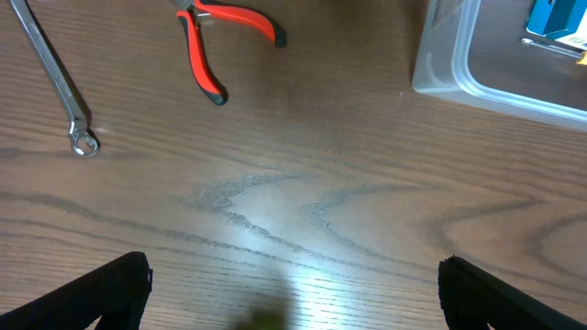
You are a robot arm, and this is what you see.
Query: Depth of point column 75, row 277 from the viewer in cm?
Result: 28.1
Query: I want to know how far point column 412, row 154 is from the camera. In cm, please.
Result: 26.8
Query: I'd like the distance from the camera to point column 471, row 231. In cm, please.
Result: 27.9
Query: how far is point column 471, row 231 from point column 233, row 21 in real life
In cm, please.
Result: 28.7
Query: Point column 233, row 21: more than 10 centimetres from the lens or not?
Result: yes
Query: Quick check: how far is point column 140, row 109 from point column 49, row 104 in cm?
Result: 8.0
